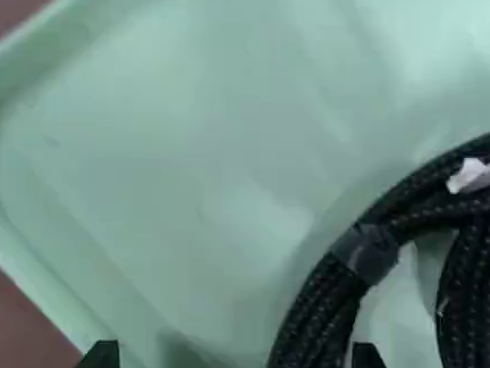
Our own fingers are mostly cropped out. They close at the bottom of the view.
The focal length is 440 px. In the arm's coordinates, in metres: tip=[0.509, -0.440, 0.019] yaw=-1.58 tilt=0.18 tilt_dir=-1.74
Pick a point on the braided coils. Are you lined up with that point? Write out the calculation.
Braided coils: pixel (464, 272)
Spot straight below the gripper: (232, 325)
Offset right in the image ≈ 0.079 m
Offset up in the image ≈ 0.029 m
Image right, in the arm's axes = (cos(yaw), sin(yaw)) = (cos(-1.58), sin(-1.58)) = (-0.009, -1.000)
Image up, in the arm's axes = (-sin(yaw), cos(yaw)) = (1.000, -0.009)
Move = offset right × image right + offset up × image up = 0.079 × (-0.009, -1.000) + 0.029 × (1.000, -0.009) = (0.028, -0.079) m
New position = tip + move = (0.509, -0.440) + (0.028, -0.079) = (0.537, -0.519) m
Length of the move = √(0.028² + (-0.079)²) = 0.084 m
Lined up (within 0.02 m)? 0.084 ≥ 0.02, so no
